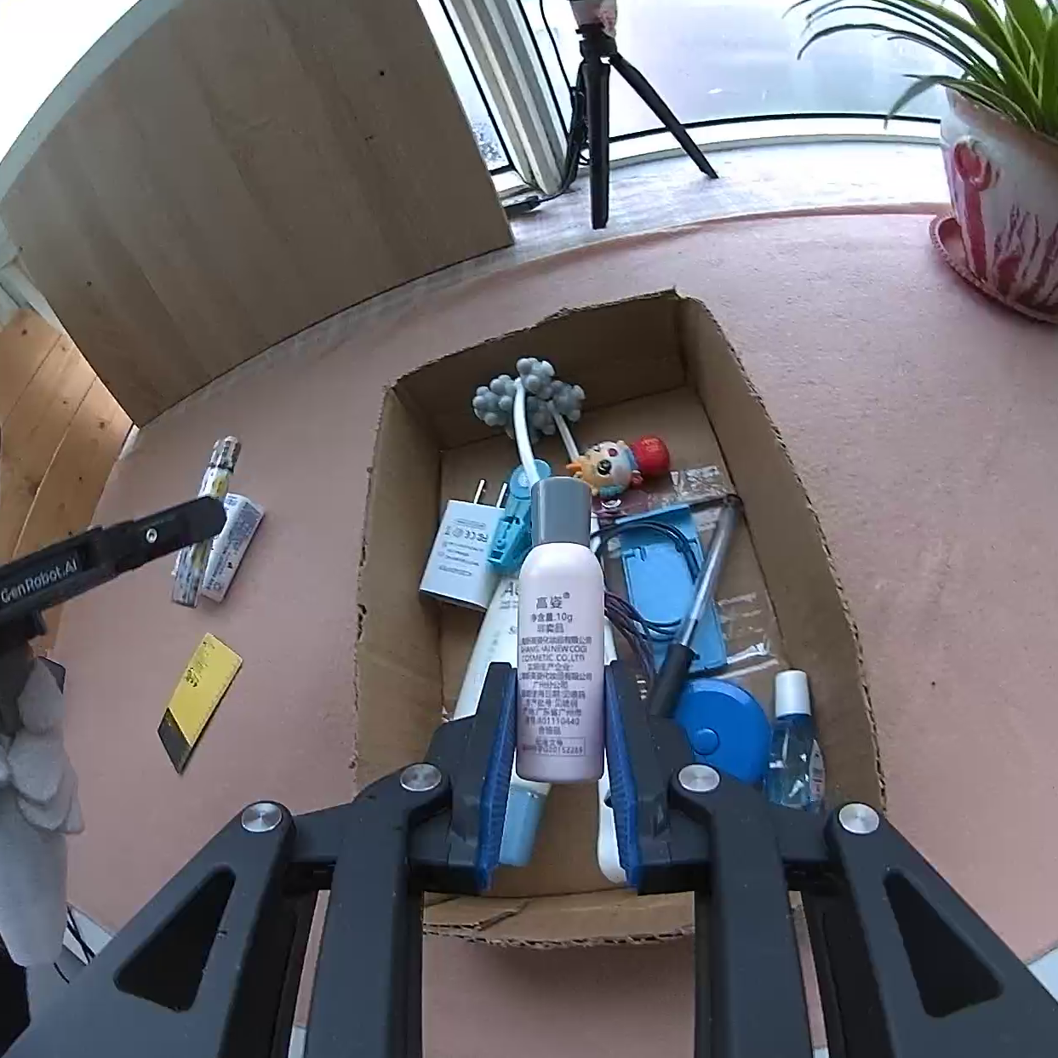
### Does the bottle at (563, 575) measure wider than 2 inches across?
nope

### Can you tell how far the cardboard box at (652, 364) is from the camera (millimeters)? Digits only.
271

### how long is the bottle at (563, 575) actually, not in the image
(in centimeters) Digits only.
7.0

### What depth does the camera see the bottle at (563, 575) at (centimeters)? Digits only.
11.6

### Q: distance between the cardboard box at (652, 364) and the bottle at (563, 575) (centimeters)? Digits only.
19.3

